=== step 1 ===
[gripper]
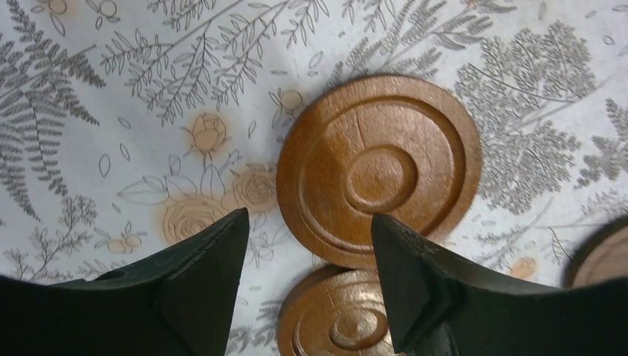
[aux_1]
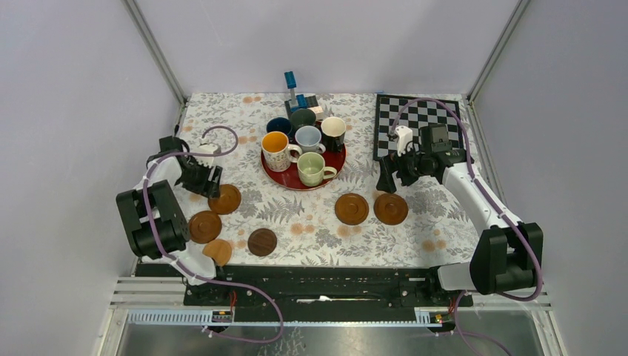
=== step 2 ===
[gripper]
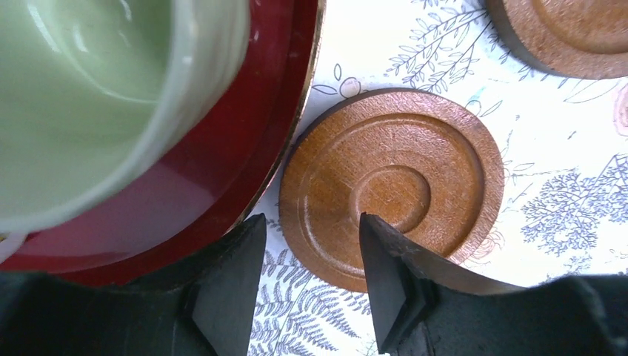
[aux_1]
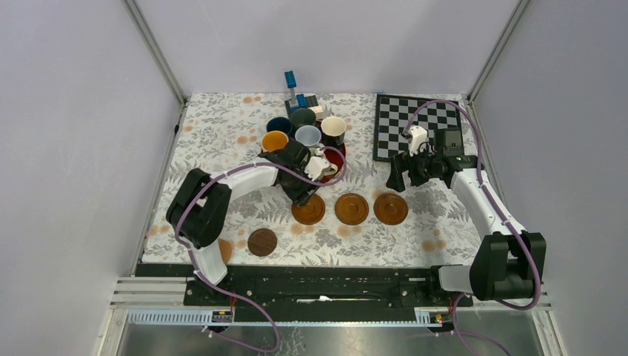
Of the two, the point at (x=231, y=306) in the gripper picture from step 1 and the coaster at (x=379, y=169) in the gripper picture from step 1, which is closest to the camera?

The point at (x=231, y=306) in the gripper picture from step 1.

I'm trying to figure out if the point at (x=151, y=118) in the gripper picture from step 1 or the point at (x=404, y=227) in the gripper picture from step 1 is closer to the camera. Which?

The point at (x=404, y=227) in the gripper picture from step 1.

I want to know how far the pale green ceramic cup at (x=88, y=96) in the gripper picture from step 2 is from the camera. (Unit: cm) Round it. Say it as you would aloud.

Thirteen centimetres.

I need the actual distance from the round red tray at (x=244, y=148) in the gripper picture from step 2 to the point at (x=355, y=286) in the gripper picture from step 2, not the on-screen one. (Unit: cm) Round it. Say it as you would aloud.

Nine centimetres.

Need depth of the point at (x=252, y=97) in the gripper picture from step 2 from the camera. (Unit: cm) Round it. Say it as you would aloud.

Thirteen centimetres.

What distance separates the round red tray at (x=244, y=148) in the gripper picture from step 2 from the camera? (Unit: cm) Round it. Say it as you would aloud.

Fourteen centimetres.

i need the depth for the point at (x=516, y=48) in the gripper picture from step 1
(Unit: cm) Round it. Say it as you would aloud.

Sixteen centimetres.

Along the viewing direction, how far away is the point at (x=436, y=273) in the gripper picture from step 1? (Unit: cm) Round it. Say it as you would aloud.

Eight centimetres.

